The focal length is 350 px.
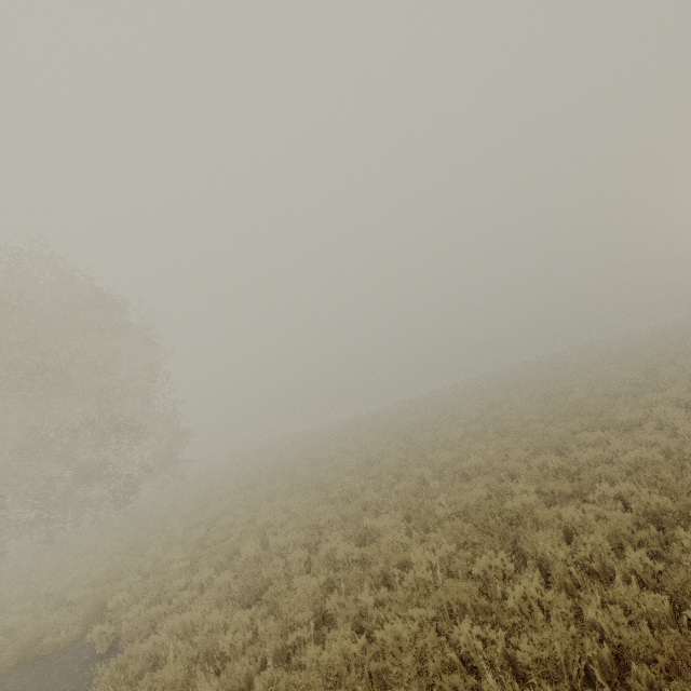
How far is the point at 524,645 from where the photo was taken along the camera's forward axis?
4.03 metres

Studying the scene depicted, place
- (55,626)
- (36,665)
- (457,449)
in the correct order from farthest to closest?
1. (457,449)
2. (55,626)
3. (36,665)

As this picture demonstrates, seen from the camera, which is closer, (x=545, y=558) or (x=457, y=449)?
(x=545, y=558)

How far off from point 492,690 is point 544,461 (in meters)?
6.69

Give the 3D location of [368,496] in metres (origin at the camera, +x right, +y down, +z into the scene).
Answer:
(0.71, 4.64, 10.64)

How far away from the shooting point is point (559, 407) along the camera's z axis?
15656 mm

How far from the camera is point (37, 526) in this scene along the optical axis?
1777cm

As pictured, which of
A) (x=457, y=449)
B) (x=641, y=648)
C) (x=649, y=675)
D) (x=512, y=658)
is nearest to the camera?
(x=649, y=675)

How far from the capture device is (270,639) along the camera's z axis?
5.93 meters

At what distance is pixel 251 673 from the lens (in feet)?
17.0

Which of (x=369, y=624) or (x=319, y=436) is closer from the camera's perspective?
(x=369, y=624)

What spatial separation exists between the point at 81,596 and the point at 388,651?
36.7 feet

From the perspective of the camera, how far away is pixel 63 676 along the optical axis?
7.16m

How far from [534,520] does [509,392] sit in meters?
20.0

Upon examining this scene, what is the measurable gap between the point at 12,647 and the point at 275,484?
10.5 metres

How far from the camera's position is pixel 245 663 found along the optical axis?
523 centimetres

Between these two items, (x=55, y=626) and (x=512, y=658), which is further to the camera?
(x=55, y=626)

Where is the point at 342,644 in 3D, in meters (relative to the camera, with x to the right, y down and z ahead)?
(-0.04, 4.01, 4.64)

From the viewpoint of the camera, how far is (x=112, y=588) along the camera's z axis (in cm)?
970

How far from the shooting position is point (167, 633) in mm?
7000

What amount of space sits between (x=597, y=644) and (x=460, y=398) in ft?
85.1

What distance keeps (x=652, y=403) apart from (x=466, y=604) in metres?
11.7

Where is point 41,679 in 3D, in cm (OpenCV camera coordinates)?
(-641, 704, 728)
